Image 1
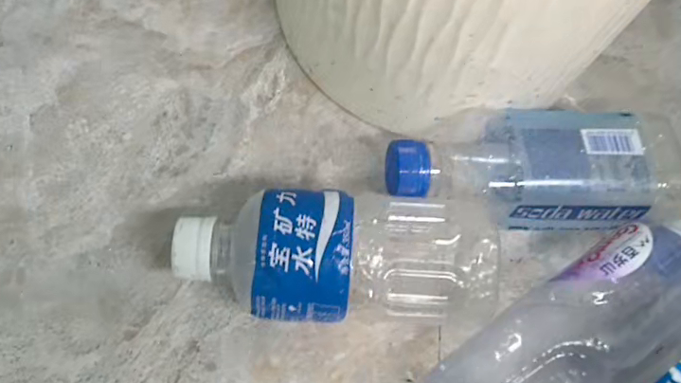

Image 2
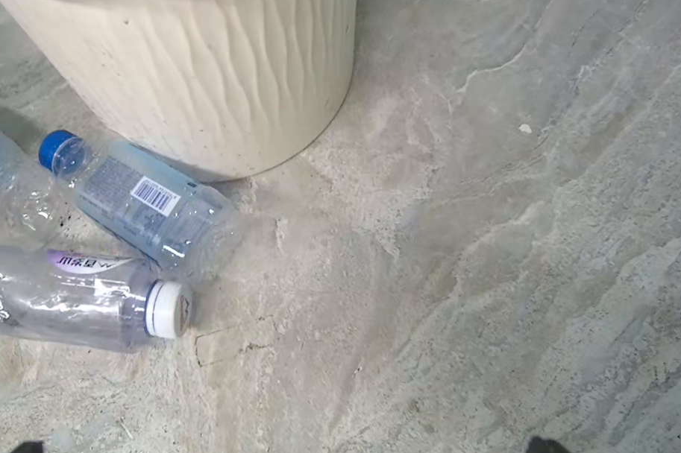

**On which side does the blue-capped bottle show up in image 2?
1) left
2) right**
1) left

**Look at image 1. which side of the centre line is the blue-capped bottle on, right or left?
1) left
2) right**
2) right

